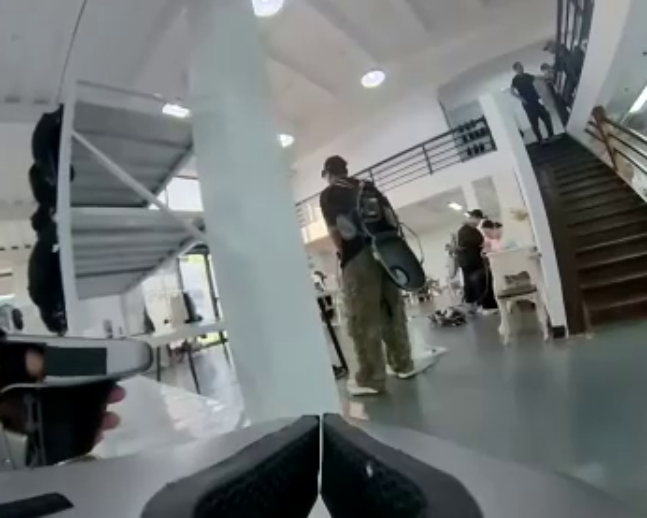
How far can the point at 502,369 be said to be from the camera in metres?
1.614

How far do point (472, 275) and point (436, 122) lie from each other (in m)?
4.543

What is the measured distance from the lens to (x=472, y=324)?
3070 mm

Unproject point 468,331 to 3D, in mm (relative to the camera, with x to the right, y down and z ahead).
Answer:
(1562, 767, 2782)

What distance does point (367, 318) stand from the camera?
1896 mm

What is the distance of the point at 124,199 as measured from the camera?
1.434 meters

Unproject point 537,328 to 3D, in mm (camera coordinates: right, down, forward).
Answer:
(1975, 606, 2193)

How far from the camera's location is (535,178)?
1.847 m

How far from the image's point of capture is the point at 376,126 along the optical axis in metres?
7.186

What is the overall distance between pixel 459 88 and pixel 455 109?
20.37 inches

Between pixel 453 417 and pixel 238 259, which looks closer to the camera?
pixel 238 259

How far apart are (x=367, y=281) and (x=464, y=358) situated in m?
1.055

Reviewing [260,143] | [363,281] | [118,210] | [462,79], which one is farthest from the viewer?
[462,79]

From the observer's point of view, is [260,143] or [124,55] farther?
[124,55]

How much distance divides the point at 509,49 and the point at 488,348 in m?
6.768

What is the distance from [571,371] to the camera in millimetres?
1233

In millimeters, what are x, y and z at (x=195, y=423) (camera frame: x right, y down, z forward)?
(-563, 714, 1050)

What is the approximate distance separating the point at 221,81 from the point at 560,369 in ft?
7.234

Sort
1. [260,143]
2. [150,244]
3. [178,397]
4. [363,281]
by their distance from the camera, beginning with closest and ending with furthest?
[260,143] < [150,244] < [178,397] < [363,281]

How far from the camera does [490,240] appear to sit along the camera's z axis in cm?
327.7

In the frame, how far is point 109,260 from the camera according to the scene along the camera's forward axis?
4.039 ft

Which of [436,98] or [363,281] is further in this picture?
[436,98]

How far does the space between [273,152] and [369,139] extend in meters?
7.120
